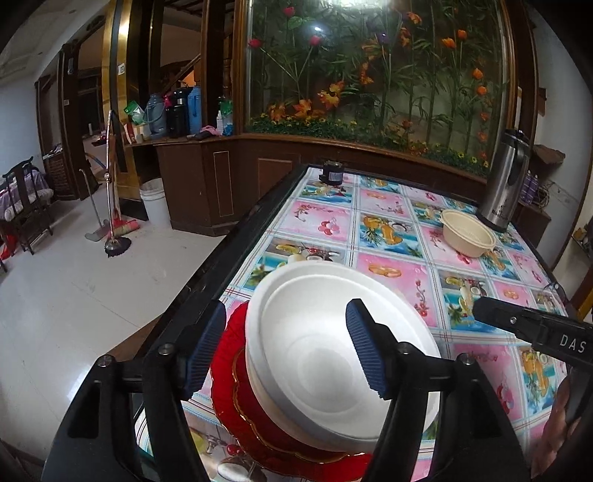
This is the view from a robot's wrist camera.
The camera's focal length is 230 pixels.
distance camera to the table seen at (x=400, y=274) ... 31.6 centimeters
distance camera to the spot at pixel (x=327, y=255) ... 35.0 centimeters
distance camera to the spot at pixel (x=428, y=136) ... 109.9 centimeters
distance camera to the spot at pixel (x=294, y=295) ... 16.3 centimeters
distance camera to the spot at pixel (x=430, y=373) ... 6.1 centimeters
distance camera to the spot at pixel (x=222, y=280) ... 29.8 centimeters
